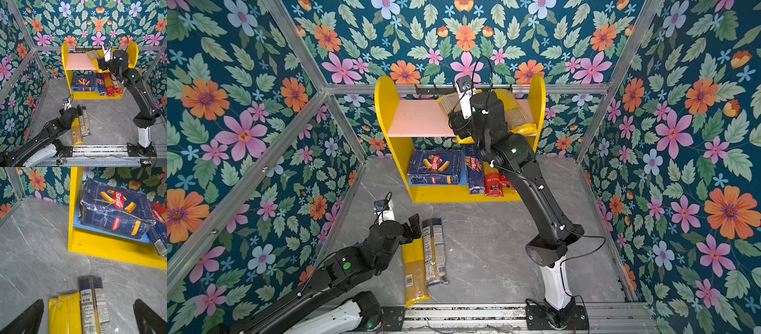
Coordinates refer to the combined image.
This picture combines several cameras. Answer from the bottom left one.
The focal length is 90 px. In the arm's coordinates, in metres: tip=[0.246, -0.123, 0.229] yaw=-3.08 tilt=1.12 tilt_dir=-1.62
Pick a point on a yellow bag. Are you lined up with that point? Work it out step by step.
Yellow bag: at (64, 314)
Going straight down, the gripper lands at: (72, 318)
Gap right in the image ≈ -0.021 m
Gap up in the image ≈ 0.009 m
Image right, in the arm's axes = (cos(yaw), sin(yaw)) = (cos(-3.08), sin(-3.08)) = (-0.998, -0.062)
Image up, in the arm's axes = (-sin(yaw), cos(yaw)) = (0.062, -0.998)
Move = gap right × image right + gap up × image up = -0.021 × (-0.998, -0.062) + 0.009 × (0.062, -0.998) = (0.022, -0.008) m
New position = tip + move = (0.246, -0.123) + (0.022, -0.008) = (0.268, -0.131) m
Length of the move = √(0.022² + (-0.008)²) = 0.023 m
Lined up (within 0.02 m)? 0.023 ≥ 0.02, so no
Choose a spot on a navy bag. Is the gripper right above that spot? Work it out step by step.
Navy bag: at (91, 304)
Going straight down, the gripper lands at: (72, 318)
Gap right in the image ≈ 0.051 m
Gap up in the image ≈ 0.032 m
Image right, in the arm's axes = (cos(yaw), sin(yaw)) = (cos(-3.08), sin(-3.08)) = (-0.998, -0.062)
Image up, in the arm's axes = (-sin(yaw), cos(yaw)) = (0.062, -0.998)
Move = gap right × image right + gap up × image up = 0.051 × (-0.998, -0.062) + 0.032 × (0.062, -0.998) = (-0.049, -0.035) m
New position = tip + move = (0.246, -0.123) + (-0.049, -0.035) = (0.197, -0.158) m
Length of the move = √((-0.049)² + (-0.035)²) = 0.060 m
Lined up (within 0.02 m)? 0.060 ≥ 0.02, so no
